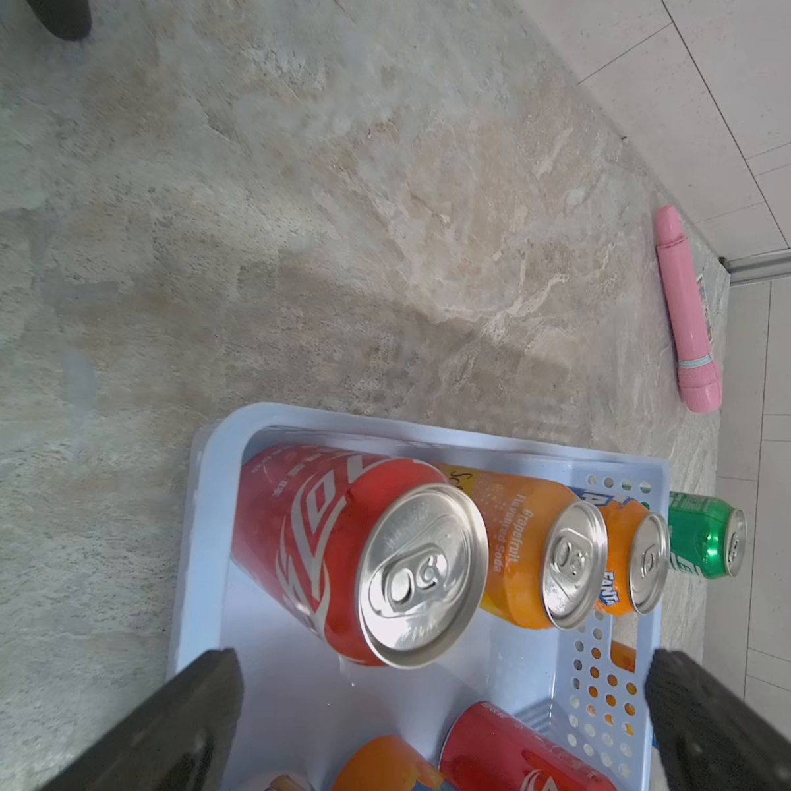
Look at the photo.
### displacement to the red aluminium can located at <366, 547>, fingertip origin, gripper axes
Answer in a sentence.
From the current fingertip position, the red aluminium can located at <366, 547> is reached by moving 0.9 inches left, 0.1 inches up and 1.2 inches forward.

